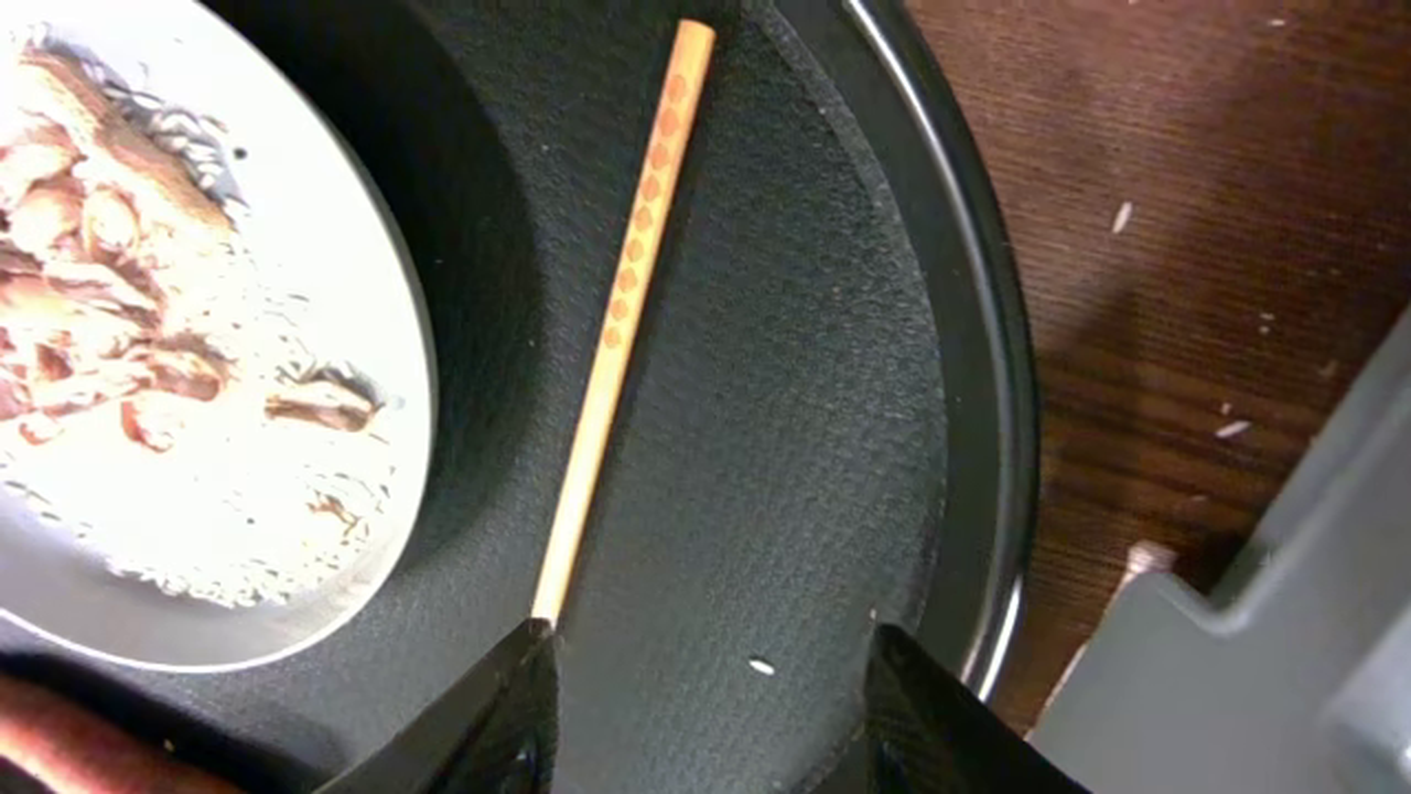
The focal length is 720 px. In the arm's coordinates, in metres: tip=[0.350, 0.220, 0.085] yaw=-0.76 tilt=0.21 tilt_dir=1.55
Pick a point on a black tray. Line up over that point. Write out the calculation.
Black tray: at (816, 503)
Going straight down, the gripper lands at: (751, 435)
Offset right in the image ≈ 0.017 m
Offset up in the image ≈ -0.017 m
Image right, in the arm's axes = (cos(yaw), sin(yaw)) = (cos(-0.76), sin(-0.76)) = (0.725, -0.689)
Image up, in the arm's axes = (-sin(yaw), cos(yaw)) = (0.689, 0.725)
Move = offset right × image right + offset up × image up = 0.017 × (0.725, -0.689) + (-0.017) × (0.689, 0.725) = (0.001, -0.024) m
Goal = tip + move = (0.350, 0.220) + (0.001, -0.024) = (0.351, 0.196) m
Length of the move = √(0.001² + (-0.024)²) = 0.024 m
Lined up before the move (within 0.02 m)? 0.024 ≥ 0.02, so no
